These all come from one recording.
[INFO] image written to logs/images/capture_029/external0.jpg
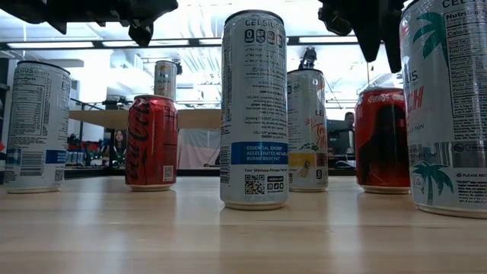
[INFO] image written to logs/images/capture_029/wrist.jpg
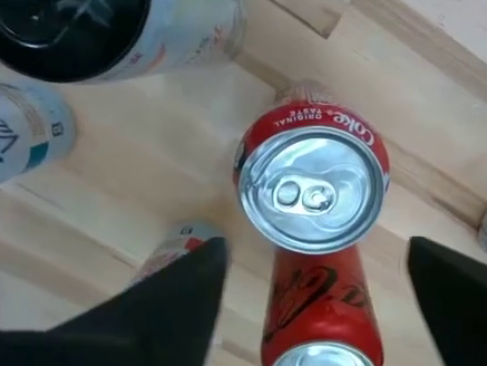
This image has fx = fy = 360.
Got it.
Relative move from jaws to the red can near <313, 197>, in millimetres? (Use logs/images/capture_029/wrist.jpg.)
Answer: Left 2 mm, then up 7 mm, then forward 30 mm
